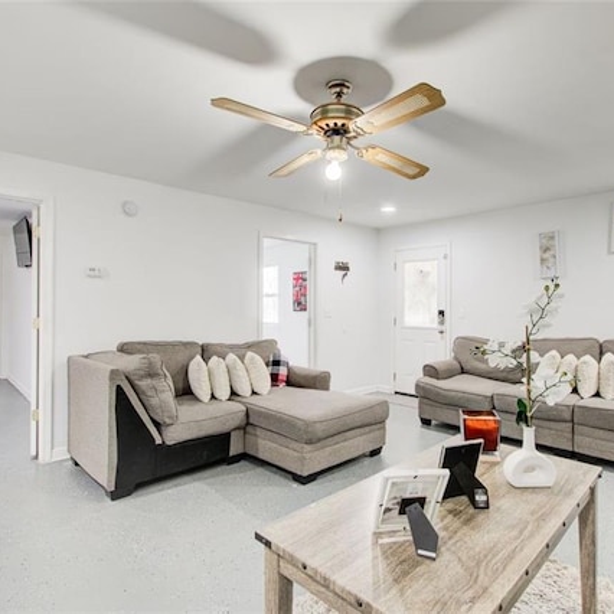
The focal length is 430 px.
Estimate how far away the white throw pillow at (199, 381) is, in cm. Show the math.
Edge pixels: (196, 355), (204, 402)
True size ≈ 38.9 cm
Size in pixels = √((204 - 196)² + (402 - 355)²) = 48 px
Distance from the camera = focal length · true size / size in pixels = 430 · 38.9 / 48 = 348.5 cm
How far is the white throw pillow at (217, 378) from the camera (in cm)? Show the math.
Edge pixels: (215, 356), (223, 400)
True size ≈ 37.7 cm
Size in pixels = √((223 - 215)² + (400 - 356)²) = 45 px
Distance from the camera = focal length · true size / size in pixels = 430 · 37.7 / 45 = 360.2 cm
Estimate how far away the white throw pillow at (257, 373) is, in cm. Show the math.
Edge pixels: (250, 351), (264, 395)
True size ≈ 40.3 cm
Size in pixels = √((264 - 250)² + (395 - 351)²) = 46 px
Distance from the camera = focal length · true size / size in pixels = 430 · 40.3 / 46 = 376.7 cm
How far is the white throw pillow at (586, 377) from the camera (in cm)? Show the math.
Edge pixels: (587, 354), (586, 398)
True size ≈ 37.2 cm
Size in pixels = √((587 - 586)² + (398 - 354)²) = 44 px
Distance from the camera = focal length · true size / size in pixels = 430 · 37.2 / 44 = 363.5 cm
